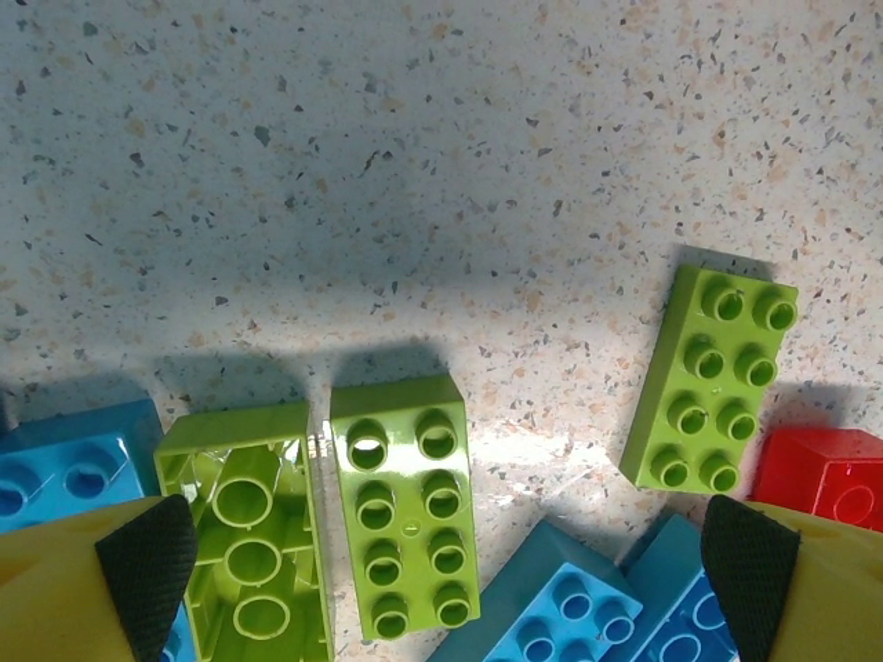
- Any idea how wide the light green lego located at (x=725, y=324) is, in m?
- 0.033 meters wide.
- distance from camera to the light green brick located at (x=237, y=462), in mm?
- The camera is 123 millimeters from the light green brick located at (x=237, y=462).
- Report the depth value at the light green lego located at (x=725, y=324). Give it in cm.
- 14.2 centimeters from the camera.
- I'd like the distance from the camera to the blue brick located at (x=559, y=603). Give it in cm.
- It's 14.2 centimeters away.
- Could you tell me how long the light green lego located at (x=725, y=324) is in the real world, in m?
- Looks like 0.060 meters.
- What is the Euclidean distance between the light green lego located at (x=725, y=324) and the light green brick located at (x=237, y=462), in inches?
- Around 5.0 inches, point to point.
